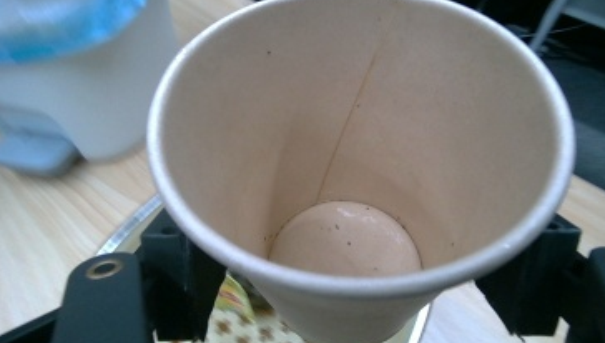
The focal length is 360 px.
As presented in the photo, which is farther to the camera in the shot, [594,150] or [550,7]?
[550,7]

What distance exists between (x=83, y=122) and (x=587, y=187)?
1.674ft

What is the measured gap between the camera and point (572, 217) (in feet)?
1.167

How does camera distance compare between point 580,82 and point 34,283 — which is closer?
point 34,283

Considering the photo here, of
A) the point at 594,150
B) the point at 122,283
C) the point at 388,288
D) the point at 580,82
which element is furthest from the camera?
the point at 580,82

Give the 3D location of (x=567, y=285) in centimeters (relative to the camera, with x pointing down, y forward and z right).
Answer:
(2.1, 6.6, 4.9)

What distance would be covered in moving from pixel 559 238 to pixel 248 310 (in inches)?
5.79

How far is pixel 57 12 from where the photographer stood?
9.47 inches

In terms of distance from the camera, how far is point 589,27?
1668 mm

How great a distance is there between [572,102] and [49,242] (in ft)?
6.294

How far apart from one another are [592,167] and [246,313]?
5.221 ft

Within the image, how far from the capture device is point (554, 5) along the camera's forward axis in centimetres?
152.6

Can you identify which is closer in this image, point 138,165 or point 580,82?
point 138,165

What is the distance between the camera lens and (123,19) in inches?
10.07

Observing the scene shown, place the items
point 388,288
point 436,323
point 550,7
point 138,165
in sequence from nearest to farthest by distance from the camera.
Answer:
1. point 388,288
2. point 436,323
3. point 138,165
4. point 550,7

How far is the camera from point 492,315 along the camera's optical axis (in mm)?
289

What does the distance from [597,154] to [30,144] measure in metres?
1.726

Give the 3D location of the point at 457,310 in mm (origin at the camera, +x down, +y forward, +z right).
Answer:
(112, 290, 126)

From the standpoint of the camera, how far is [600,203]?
1.210ft

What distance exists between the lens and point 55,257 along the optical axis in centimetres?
30.4

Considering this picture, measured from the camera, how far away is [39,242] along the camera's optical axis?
31.2 cm

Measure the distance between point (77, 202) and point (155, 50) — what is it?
0.159 metres

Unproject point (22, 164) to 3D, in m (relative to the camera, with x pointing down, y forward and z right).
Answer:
(-0.007, 0.327, -0.250)
